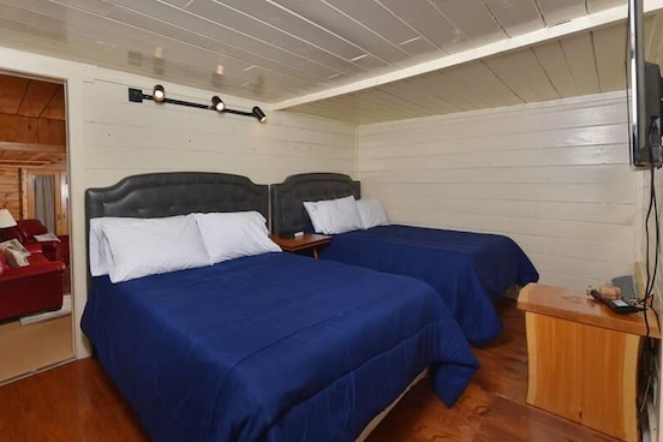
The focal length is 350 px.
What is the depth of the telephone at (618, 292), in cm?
192.6
